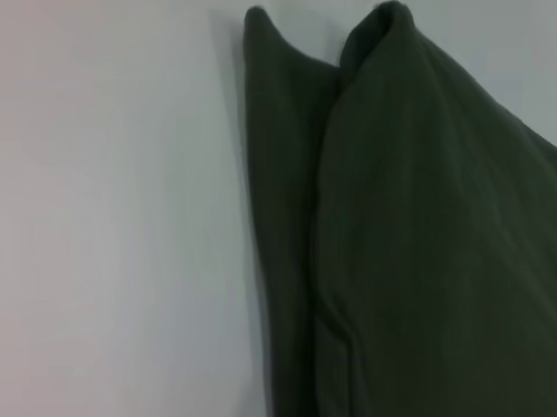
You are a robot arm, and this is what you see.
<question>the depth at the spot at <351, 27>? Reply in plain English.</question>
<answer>37.2 cm.</answer>
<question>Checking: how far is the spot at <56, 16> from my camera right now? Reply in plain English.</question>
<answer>Looks like 25.2 cm.</answer>
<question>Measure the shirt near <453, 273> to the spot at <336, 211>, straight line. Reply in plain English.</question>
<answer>My estimate is 5.1 cm.</answer>
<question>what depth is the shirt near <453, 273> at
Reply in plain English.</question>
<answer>Close to 25.8 cm.</answer>
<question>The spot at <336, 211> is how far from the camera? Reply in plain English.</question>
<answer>The spot at <336, 211> sits about 25.8 cm away.</answer>
